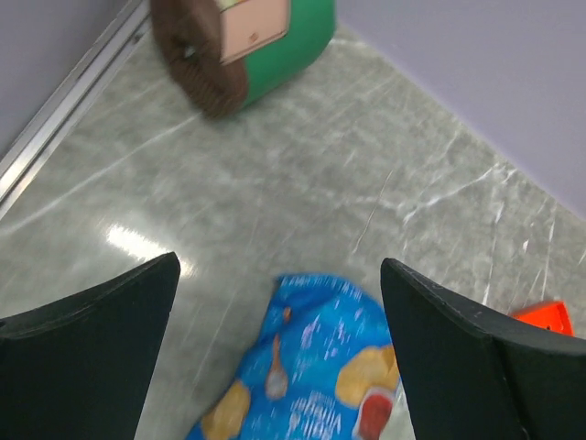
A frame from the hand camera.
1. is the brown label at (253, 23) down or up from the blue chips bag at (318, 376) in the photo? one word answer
Up.
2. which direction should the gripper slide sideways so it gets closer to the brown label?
Left.
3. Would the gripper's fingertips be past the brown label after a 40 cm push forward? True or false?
True.
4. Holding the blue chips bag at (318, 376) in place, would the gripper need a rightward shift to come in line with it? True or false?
True.
